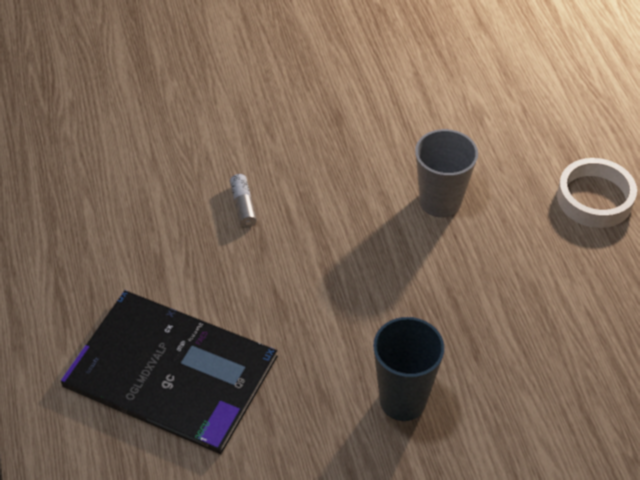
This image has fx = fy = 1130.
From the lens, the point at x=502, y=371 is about 1.23 m away.
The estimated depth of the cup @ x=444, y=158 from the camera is 1.36 m.
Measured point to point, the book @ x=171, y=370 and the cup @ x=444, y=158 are 0.42 m apart.
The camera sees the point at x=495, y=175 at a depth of 1.41 m.
